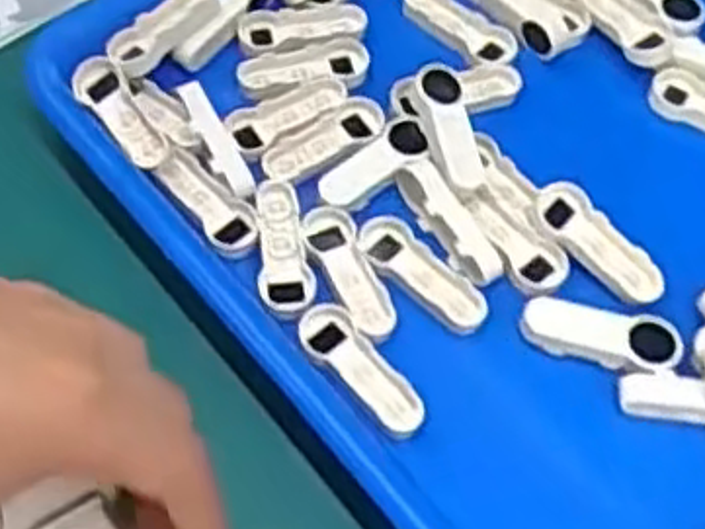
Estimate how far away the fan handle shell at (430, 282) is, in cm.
42.1
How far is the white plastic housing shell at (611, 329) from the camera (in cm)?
40.5
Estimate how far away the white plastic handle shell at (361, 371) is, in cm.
39.9
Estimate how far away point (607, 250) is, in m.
0.42
